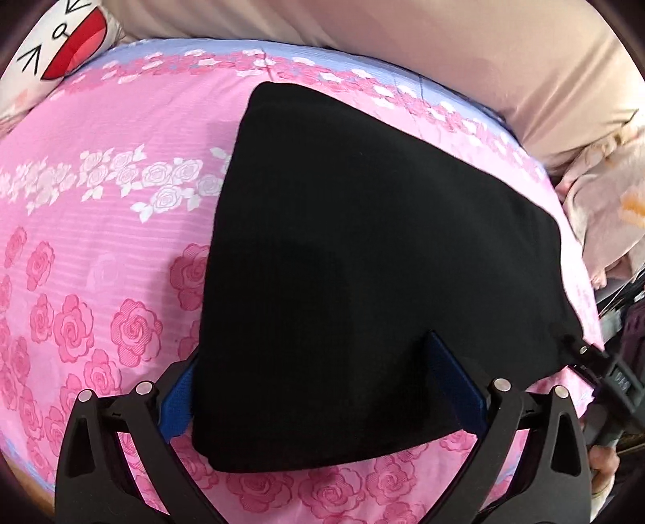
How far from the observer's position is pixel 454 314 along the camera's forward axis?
118 mm

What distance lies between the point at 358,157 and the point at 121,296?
16.0 centimetres

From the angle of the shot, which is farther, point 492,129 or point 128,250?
point 492,129

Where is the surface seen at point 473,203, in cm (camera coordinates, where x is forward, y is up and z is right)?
(15.2, 4.3, 11.0)

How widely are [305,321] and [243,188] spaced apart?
0.07 metres

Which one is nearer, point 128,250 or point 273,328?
point 273,328

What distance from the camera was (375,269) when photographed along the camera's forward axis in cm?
11.5

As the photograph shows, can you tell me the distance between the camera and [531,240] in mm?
165

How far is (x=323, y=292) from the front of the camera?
0.11 m

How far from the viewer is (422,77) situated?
39.7cm

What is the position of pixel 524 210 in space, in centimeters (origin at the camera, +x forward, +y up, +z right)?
(17.3, 4.9, 19.2)

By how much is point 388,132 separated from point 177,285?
16.4 cm

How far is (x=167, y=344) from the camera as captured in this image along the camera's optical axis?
0.350 ft

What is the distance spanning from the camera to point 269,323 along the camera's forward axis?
9.7 centimetres

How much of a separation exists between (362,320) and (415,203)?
0.07 meters

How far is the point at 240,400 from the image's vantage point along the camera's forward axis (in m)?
0.08

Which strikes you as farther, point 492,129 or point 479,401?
point 492,129
